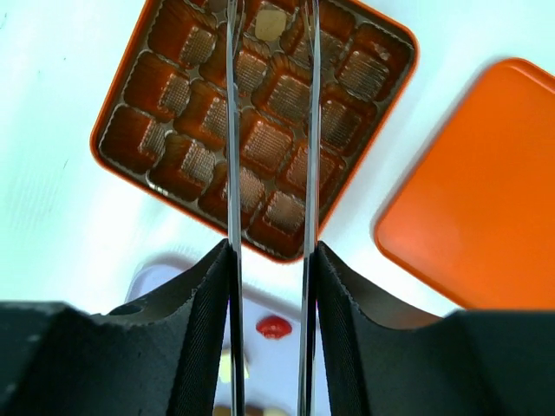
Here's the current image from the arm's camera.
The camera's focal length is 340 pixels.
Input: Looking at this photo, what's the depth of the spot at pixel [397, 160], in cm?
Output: 28.6 cm
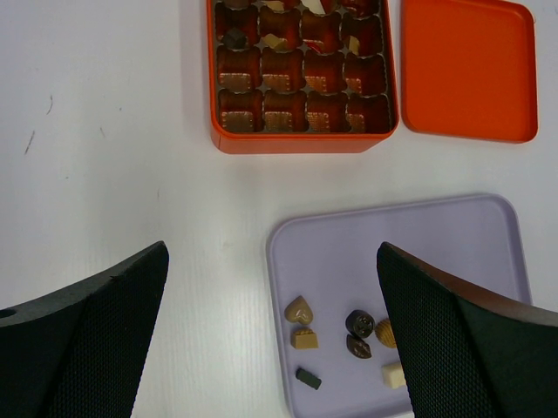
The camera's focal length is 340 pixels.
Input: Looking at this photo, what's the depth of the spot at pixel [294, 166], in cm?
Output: 37.2 cm
